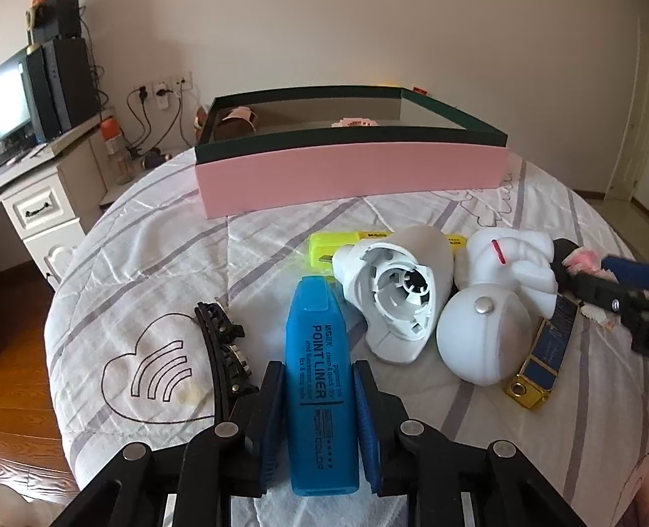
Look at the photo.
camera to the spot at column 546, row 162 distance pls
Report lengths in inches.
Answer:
66.6 inches
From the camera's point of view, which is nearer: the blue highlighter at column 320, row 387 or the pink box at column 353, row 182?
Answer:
the blue highlighter
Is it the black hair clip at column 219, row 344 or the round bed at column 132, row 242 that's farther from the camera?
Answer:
the round bed
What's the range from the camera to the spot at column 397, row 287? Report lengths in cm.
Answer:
13.6 centimeters
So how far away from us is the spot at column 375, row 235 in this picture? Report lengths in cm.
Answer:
17.8 centimeters
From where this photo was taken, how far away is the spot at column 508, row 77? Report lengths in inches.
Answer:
49.8 inches
